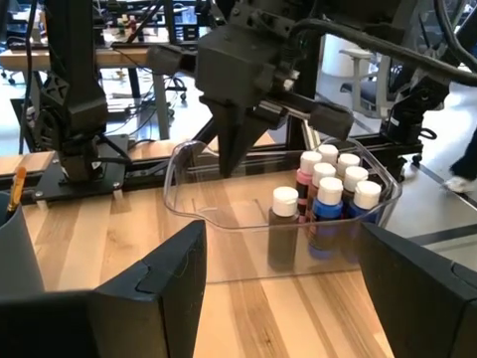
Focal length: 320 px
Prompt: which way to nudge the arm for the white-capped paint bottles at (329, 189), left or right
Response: It's right for the white-capped paint bottles at (329, 189).

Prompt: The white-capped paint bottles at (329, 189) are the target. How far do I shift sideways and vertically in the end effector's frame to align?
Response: Move the gripper 61 mm right and 73 mm down.

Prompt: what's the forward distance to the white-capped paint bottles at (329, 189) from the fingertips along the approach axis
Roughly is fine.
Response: Approximately 233 mm.

